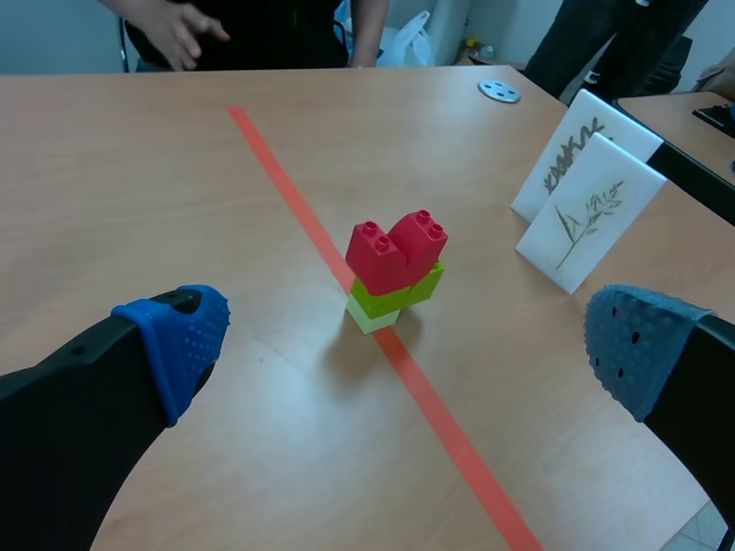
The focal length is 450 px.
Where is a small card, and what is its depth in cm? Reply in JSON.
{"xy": [609, 186], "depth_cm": 39.6}
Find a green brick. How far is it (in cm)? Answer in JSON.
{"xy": [376, 307], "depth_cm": 34.5}
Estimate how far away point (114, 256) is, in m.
0.366
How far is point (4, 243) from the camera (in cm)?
34.9
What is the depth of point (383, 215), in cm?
48.0
